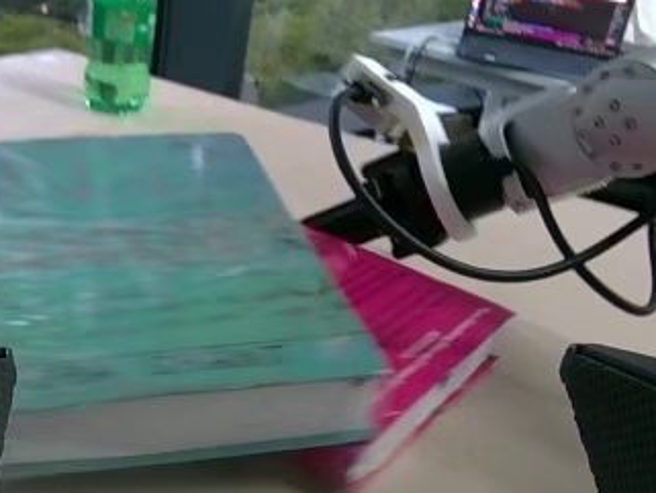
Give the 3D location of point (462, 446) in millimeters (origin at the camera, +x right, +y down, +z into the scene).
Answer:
(55, 84, 336)

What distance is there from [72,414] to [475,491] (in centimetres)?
15.9

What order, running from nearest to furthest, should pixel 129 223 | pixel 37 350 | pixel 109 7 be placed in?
pixel 37 350 < pixel 129 223 < pixel 109 7

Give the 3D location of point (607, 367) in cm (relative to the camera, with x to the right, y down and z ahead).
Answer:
(3.2, 1.4, 9.7)

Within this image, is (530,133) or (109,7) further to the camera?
(109,7)

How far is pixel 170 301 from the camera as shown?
0.307 meters

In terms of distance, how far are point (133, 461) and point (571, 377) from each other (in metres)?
0.191

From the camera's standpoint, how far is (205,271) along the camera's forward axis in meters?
0.333

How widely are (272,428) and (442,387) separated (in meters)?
0.094

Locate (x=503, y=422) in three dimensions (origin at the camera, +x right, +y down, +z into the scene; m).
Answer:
(0.076, 0.078, 0.358)

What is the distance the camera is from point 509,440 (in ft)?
1.139

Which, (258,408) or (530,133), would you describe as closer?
(258,408)

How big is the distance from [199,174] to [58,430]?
20.3 centimetres

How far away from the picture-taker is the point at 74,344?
27.3 cm

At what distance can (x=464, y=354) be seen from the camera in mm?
360

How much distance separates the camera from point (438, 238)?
16.95 inches

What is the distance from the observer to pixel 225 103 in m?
0.772

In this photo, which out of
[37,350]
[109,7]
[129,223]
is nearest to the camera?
[37,350]

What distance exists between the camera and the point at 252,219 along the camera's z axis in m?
0.383

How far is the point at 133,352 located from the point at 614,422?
20.4 cm

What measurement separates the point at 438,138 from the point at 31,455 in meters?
0.260

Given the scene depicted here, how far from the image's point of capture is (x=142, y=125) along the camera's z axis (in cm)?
68.5

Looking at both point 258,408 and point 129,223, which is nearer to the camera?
point 258,408
